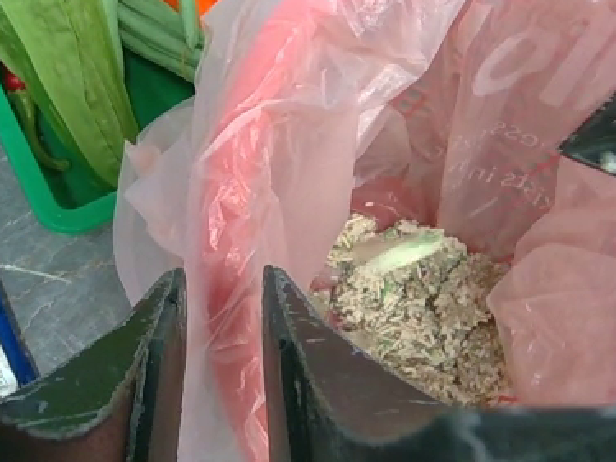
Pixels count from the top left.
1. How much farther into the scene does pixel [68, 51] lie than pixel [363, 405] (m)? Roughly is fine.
0.24 meters.
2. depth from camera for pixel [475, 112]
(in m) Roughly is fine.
0.30 meters.
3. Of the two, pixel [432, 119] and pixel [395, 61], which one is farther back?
Pixel [432, 119].
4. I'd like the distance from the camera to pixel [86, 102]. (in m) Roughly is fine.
0.32 meters.
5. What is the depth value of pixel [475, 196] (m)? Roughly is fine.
0.37 meters.
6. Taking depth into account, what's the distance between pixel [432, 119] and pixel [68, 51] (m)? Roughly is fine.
0.18 meters.
